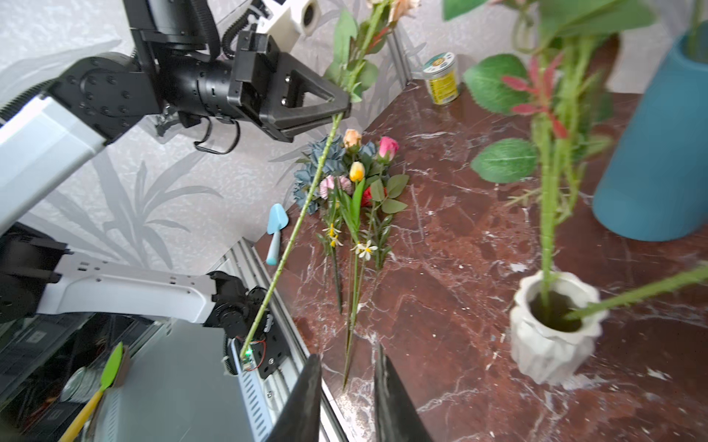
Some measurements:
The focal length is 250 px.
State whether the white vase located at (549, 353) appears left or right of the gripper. right
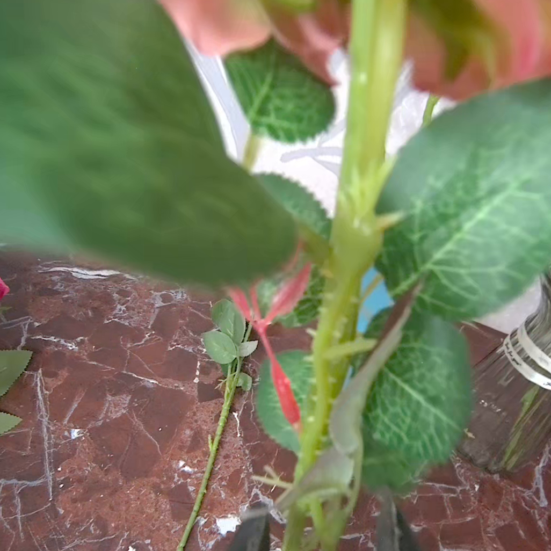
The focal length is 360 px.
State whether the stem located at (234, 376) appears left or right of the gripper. left
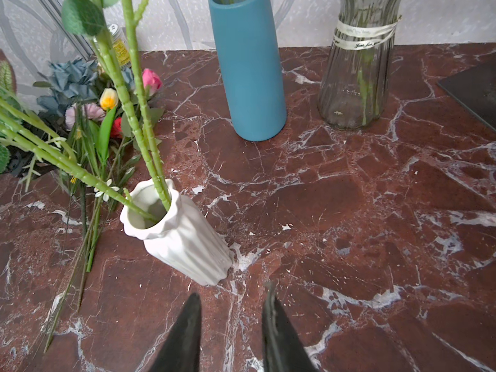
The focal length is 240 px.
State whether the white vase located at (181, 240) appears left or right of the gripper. left
